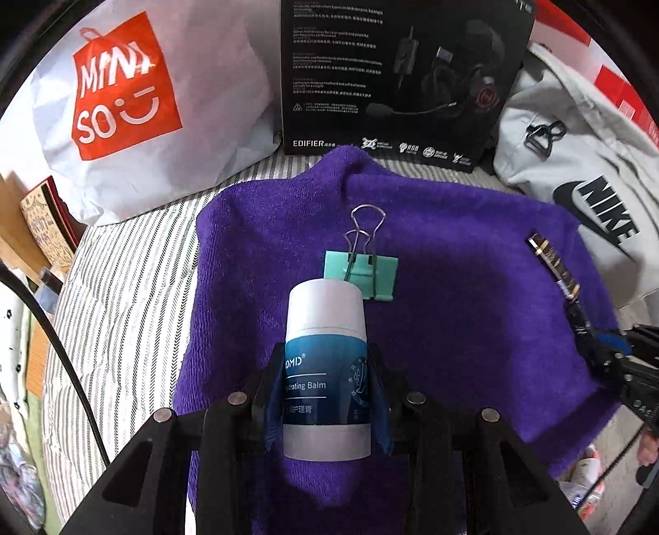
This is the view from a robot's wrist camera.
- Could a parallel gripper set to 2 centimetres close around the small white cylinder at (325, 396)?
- No.
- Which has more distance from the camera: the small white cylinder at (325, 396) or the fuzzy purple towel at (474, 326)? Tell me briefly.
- The fuzzy purple towel is further away.
